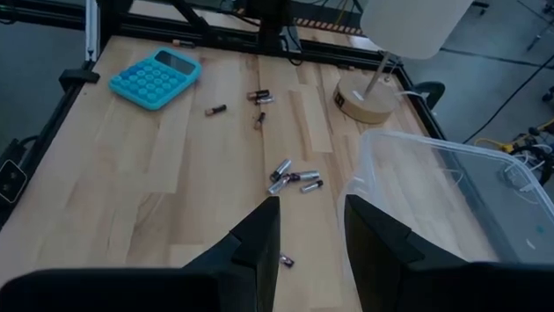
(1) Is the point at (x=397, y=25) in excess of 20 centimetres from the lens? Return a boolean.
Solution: True
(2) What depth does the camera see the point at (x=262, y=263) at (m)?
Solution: 0.068 metres
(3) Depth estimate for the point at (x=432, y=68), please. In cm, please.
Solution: 277.1 centimetres
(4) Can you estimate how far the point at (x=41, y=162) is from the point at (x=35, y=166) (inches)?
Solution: 0.4 inches
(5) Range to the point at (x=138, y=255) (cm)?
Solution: 36.3 centimetres
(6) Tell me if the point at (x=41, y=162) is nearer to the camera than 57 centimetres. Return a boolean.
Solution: True
